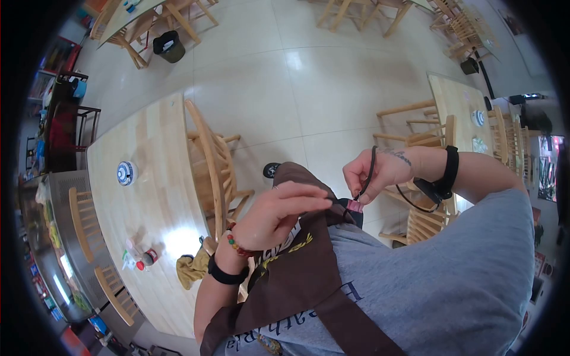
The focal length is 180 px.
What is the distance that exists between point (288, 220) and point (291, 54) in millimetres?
1559

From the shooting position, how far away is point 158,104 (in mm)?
556

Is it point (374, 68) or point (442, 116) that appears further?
point (374, 68)

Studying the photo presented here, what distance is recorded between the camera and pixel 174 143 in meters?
0.59

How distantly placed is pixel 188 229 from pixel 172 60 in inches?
61.68

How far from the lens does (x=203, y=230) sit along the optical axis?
63.3 cm

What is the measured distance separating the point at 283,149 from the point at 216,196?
93.0 centimetres

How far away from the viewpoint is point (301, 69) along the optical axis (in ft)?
4.28

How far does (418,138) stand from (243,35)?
170.9 centimetres

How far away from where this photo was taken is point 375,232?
153.7 cm

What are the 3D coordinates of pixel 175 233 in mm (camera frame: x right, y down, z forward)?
(-490, 202, 638)

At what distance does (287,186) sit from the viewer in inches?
10.38

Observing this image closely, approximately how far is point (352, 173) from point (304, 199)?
0.320 feet

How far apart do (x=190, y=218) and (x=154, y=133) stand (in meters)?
0.39

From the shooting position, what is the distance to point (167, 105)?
1.832 feet

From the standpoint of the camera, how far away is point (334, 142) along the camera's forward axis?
1.41m

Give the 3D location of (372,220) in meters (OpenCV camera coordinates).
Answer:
(0.734, 0.319, 1.531)

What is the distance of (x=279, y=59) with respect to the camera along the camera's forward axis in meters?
1.29

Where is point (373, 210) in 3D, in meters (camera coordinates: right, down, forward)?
(0.732, 0.225, 1.522)
